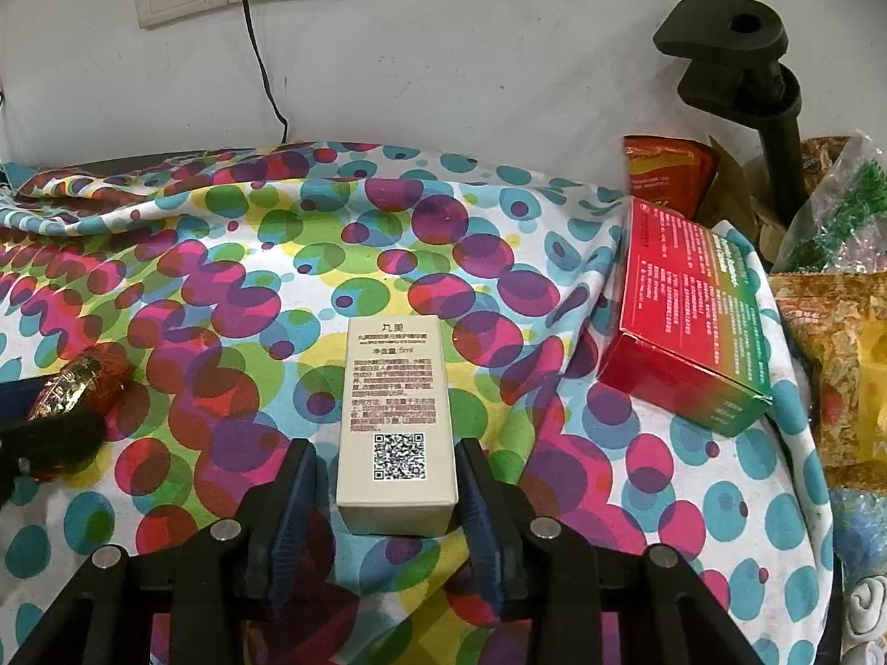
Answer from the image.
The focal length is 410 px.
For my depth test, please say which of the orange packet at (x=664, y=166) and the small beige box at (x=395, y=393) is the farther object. The orange packet
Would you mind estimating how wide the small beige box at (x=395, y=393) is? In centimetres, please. 2.8 cm
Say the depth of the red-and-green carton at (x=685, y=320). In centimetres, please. 12.7 cm
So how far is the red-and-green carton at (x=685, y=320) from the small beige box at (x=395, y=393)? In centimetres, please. 11.7 cm
